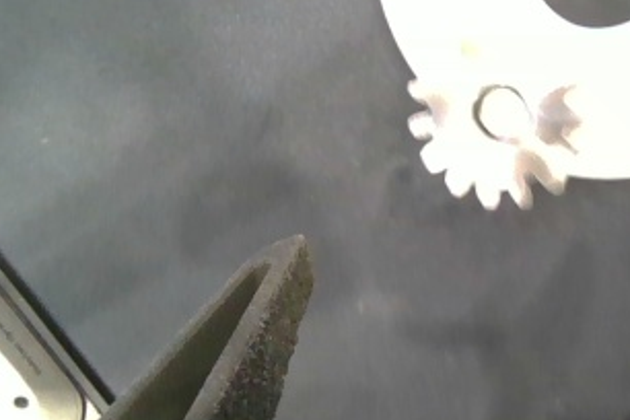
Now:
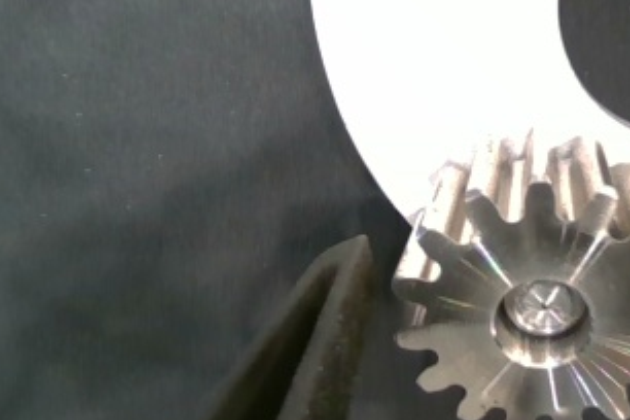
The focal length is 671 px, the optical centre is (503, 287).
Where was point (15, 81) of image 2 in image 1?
[194, 7]
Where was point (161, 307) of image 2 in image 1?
[265, 165]
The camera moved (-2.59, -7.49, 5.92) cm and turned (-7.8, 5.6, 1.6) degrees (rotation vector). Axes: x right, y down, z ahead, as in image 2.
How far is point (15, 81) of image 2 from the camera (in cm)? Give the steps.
Same point in image 1: (194, 7)
Lens distortion: small
Corrected for the turn = (194, 7) rotated by (7.8, -5.6, -1.6) degrees = (74, -116)
Parallax in y = -116 - 81 = -197 px
Pixels from centre = -116 - 287 = -403 px
Depth = (focal length * move down - pixels from centre * move ahead) / parallax = (671 * (-7.49) - (-403) * 5.92) / (-197) = (-5025.79 - (-2385.76)) / (-197) = -2640.03 / (-197) = 13.4 cm
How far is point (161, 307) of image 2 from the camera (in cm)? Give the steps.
Same point in image 1: (265, 165)
Lens distortion: small
Corrected for the turn = (265, 165) rotated by (7.8, -5.6, -1.6) degrees = (173, 68)
Parallax in y = 68 - 307 = -239 px
Pixels from centre = 68 - 287 = -219 px
Depth = (focal length * move down - pixels from centre * move ahead) / parallax = (671 * (-7.49) - (-219) * 5.92) / (-239) = (-5025.79 - (-1296.48)) / (-239) = -3729.31 / (-239) = 15.6 cm
